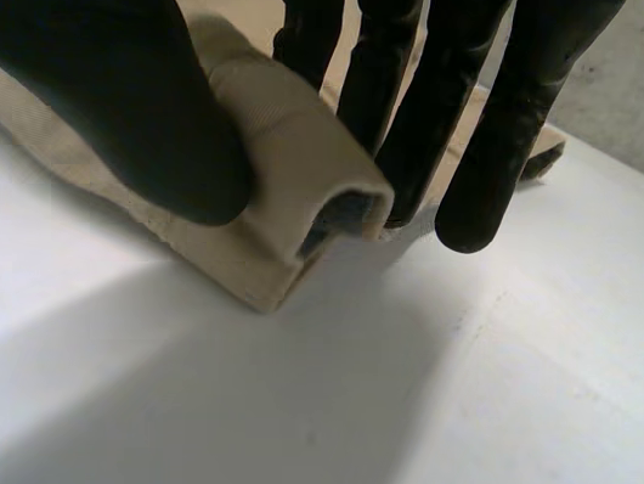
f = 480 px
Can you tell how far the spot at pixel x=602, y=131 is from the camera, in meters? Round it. about 0.61 meters
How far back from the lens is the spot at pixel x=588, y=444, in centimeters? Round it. about 15 centimeters
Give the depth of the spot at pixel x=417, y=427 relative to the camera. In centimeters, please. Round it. about 13 centimeters
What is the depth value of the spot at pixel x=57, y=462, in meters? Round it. about 0.10 meters
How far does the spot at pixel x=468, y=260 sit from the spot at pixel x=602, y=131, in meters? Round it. about 0.52 meters
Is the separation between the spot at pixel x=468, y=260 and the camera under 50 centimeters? yes
